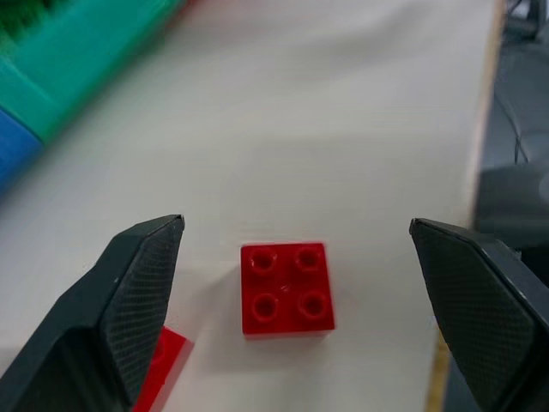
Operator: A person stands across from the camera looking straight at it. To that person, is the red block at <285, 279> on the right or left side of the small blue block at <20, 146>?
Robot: left
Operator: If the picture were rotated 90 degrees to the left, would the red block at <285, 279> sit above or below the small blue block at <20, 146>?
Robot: above
